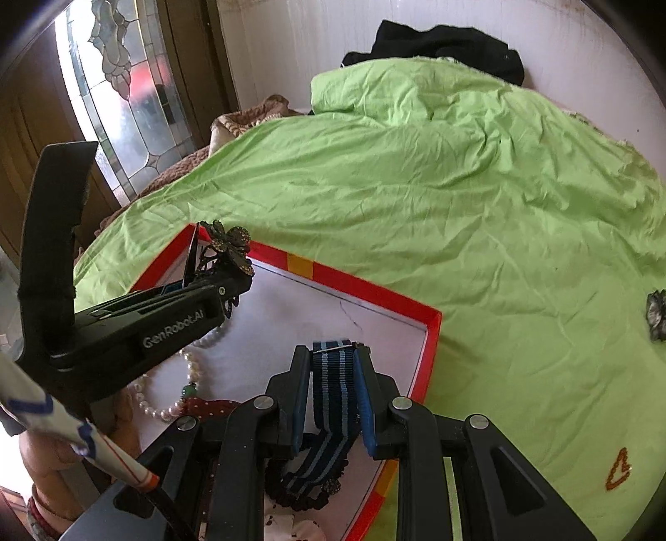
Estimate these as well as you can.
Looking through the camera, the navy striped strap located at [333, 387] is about 11 cm away.
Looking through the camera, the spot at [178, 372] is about 18 cm away.
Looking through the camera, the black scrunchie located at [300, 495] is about 12 cm away.
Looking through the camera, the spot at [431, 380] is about 18 cm away.
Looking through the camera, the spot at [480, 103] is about 28 cm away.
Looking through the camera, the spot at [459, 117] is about 31 cm away.
